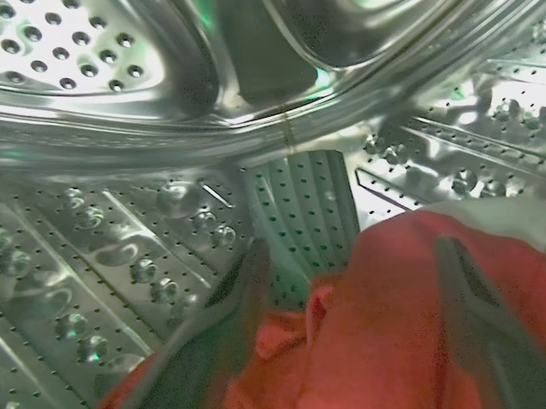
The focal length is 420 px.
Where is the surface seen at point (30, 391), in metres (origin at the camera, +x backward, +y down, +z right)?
(-0.226, 0.092, -0.117)

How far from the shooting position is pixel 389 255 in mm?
181

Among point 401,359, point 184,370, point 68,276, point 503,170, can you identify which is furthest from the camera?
point 68,276

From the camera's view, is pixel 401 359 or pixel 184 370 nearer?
pixel 184 370

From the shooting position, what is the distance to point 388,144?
0.27 m

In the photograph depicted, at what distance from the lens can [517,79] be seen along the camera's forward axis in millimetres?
222

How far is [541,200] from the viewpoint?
0.18m

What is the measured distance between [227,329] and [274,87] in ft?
0.79

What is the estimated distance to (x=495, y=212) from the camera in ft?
0.60

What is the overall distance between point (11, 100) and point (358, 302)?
9.84 inches

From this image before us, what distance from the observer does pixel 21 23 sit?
0.26 meters

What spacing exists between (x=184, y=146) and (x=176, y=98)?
0.105 ft

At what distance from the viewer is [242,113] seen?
312mm

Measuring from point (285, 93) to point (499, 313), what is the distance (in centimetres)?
25.5

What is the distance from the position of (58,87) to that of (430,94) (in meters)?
0.23

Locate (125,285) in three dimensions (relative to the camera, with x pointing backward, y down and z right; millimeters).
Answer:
(-264, 47, -83)

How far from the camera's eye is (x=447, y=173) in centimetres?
23.2

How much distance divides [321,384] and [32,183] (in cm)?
22.6

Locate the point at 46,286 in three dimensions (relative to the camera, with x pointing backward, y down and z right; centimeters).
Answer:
(-25.8, 4.6, -12.2)

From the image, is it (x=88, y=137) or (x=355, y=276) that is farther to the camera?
(x=88, y=137)

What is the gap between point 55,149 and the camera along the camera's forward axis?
0.30 m

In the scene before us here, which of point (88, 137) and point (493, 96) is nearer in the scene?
point (493, 96)

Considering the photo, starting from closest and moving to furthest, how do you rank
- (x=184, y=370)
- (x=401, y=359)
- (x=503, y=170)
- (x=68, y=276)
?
(x=184, y=370) < (x=401, y=359) < (x=503, y=170) < (x=68, y=276)
